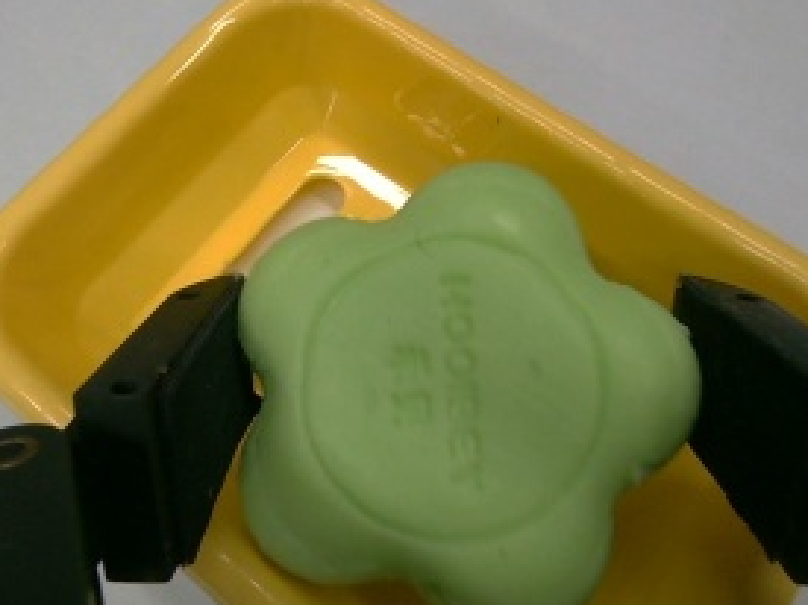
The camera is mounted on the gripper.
Can I get the width of the green soap (inches)? No need to be exact.
2 inches
Which has the lower depth value, the green soap or the yellow dish?
The green soap
